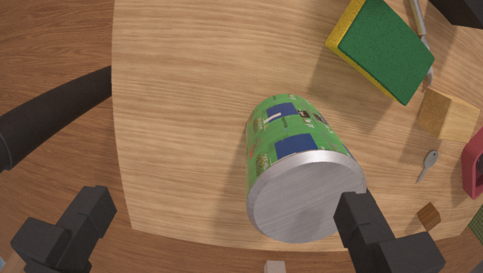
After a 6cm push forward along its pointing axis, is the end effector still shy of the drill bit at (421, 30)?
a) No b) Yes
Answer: b
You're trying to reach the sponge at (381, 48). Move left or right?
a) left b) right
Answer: b
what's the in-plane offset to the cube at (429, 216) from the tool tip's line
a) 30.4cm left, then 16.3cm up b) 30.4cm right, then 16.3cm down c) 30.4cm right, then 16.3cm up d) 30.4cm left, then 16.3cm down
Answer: b
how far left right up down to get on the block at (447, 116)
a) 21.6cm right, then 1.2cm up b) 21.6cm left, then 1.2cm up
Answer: a
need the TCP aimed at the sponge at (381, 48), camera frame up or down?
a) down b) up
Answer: b
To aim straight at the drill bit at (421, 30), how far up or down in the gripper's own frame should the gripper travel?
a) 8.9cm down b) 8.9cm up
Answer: b
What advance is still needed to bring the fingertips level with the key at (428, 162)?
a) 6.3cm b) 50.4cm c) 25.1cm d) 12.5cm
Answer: d
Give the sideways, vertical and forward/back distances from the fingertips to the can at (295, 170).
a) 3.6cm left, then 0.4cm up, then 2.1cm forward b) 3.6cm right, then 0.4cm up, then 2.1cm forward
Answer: b
